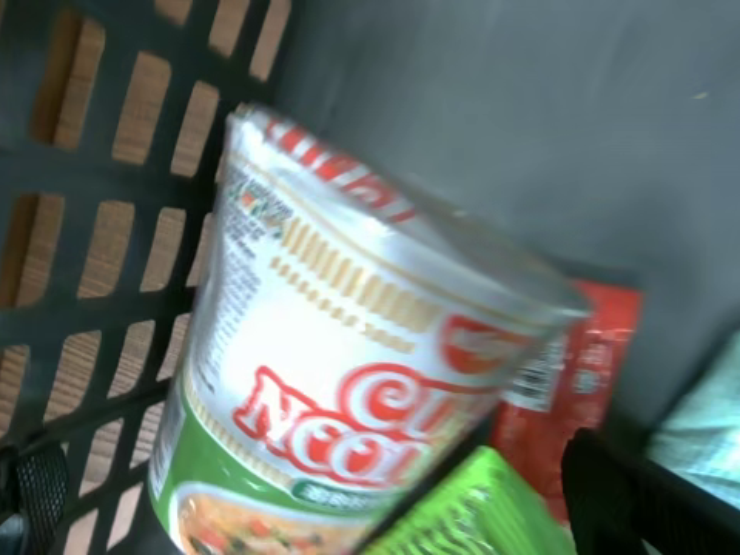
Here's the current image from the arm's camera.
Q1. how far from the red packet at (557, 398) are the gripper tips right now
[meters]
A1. around 0.100 m

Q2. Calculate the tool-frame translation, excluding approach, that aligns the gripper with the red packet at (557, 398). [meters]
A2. 0.077 m to the right; 0.032 m down

